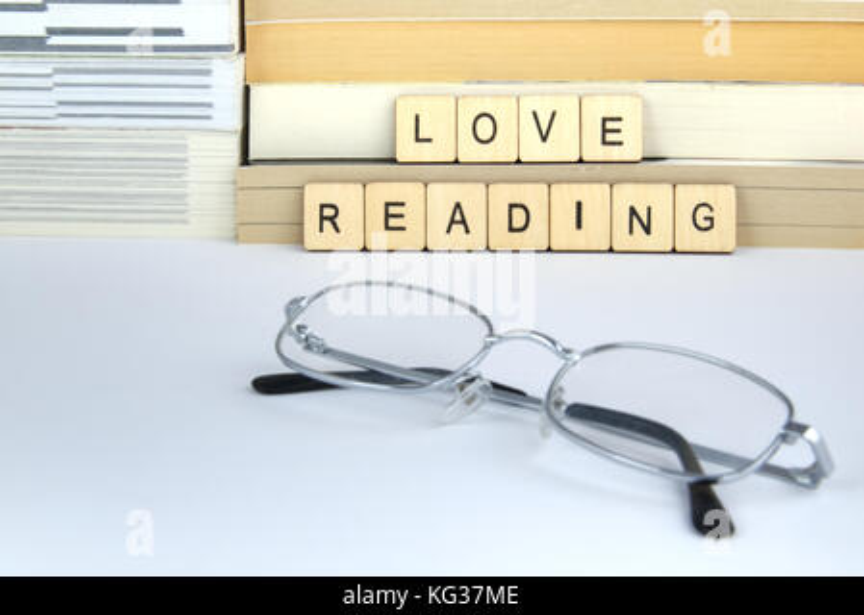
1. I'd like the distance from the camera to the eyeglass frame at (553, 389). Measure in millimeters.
I'd estimate 332 mm.
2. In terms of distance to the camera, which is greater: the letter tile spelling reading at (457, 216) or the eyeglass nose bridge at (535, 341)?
That's the letter tile spelling reading.
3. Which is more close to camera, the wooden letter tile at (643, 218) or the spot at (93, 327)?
the spot at (93, 327)
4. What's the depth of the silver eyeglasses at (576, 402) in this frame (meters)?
Somewhere near 0.333 m.
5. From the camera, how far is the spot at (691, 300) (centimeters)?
I'd say 44.2 cm.
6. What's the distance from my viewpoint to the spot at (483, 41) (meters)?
Estimated at 0.522 m.
